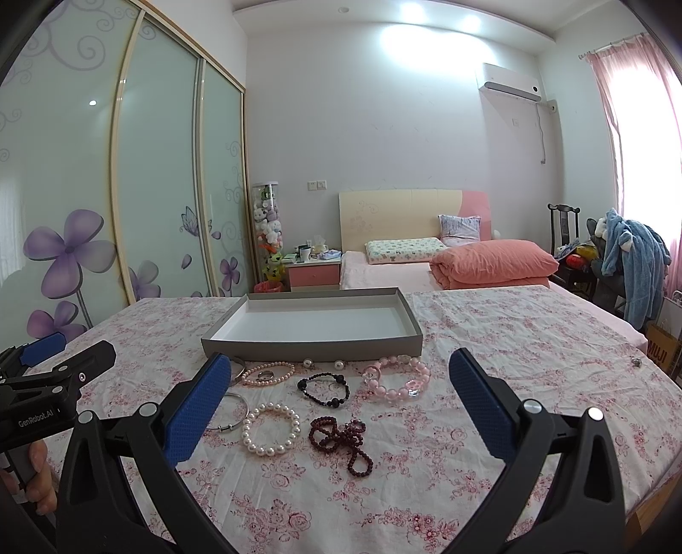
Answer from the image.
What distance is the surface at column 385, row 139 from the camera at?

2.22 m.

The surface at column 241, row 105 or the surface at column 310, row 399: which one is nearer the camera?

The surface at column 310, row 399.

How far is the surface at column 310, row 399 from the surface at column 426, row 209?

2.32 m.

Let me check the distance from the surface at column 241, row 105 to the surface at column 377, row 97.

1.35 m.

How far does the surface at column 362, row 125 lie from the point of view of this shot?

2.19 m.

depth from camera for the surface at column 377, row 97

2.10 m.

